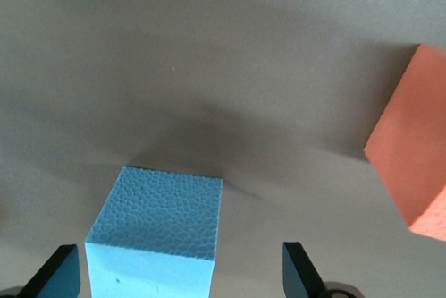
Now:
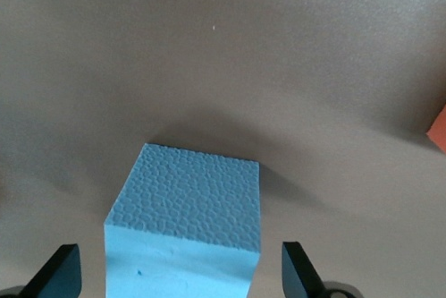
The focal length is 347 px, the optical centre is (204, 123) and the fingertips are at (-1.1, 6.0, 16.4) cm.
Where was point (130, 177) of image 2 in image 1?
[109, 199]
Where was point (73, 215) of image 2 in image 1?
[66, 229]
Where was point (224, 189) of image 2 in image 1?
[190, 206]
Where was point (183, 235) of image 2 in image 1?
[151, 249]
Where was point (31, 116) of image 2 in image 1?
[24, 147]
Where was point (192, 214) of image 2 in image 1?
[160, 230]
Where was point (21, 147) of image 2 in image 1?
[16, 173]
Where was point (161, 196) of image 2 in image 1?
[134, 215]
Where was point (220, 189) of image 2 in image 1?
[186, 206]
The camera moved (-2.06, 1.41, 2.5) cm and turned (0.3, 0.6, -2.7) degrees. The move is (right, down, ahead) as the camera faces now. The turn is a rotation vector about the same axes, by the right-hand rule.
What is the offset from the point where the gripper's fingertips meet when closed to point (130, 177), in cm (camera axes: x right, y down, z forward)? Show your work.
Same point in image 1: (109, 199)
Lens distortion: small
Corrected for the turn = (109, 199) rotated by (-0.3, -0.6, 2.7) degrees = (101, 196)
Shift in x = 101 - 130 = -29 px
Pixels from centre = 101 - 204 = -103 px
Depth = (focal length * move right - pixels from centre * move ahead) / shift = (347 * (-2.06) - (-103) * 2.5) / (-29) = (-714.82 - (-257.5)) / (-29) = -457.32 / (-29) = 15.8 cm
Right of the camera = (x - centre x) * depth / focal length = (130 - 204) * 15.8 / 347 = -3.4 cm
Down from the camera = (y - centre y) * depth / focal length = (177 - 123) * 15.8 / 347 = 2.5 cm
Offset = (right, down, depth) - fingertips = (-3.4, 2.5, 15.8) - (-1.1, 6.0, 16.4) = (-2.3, -3.5, -0.6) cm
If I closed now, would that point be between the fingertips? no
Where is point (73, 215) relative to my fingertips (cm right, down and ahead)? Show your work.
Same point in image 1: (66, 229)
Lens distortion: small
Corrected for the turn = (66, 229) rotated by (-0.3, -0.6, 2.7) degrees = (57, 225)
Shift in x = 57 - 73 = -16 px
Pixels from centre = 57 - 204 = -147 px
Depth = (focal length * move right - pixels from centre * move ahead) / shift = (347 * (-2.06) - (-147) * 2.5) / (-16) = (-714.82 - (-367.5)) / (-16) = -347.32 / (-16) = 21.7 cm
Right of the camera = (x - centre x) * depth / focal length = (73 - 204) * 21.7 / 347 = -8.2 cm
Down from the camera = (y - centre y) * depth / focal length = (215 - 123) * 21.7 / 347 = 5.8 cm
Offset = (right, down, depth) - fingertips = (-8.2, 5.8, 21.7) - (-1.1, 6.0, 16.4) = (-7.1, -0.2, 5.3) cm
If I closed now, would that point be between the fingertips? no
